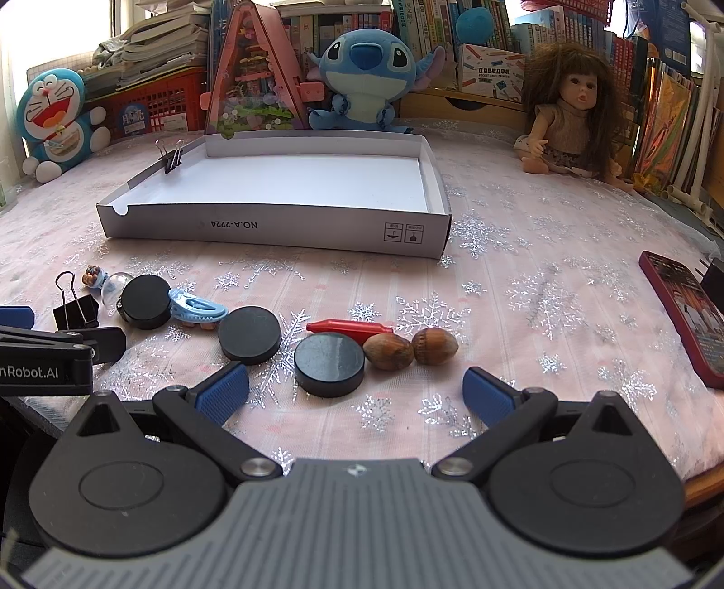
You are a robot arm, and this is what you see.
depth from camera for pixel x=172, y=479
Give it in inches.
1.9 in.

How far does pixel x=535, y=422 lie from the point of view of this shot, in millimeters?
70 mm.

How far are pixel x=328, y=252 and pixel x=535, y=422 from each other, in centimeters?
18.8 cm.

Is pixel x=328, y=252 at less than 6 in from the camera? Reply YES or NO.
NO.

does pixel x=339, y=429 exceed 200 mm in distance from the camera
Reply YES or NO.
NO.

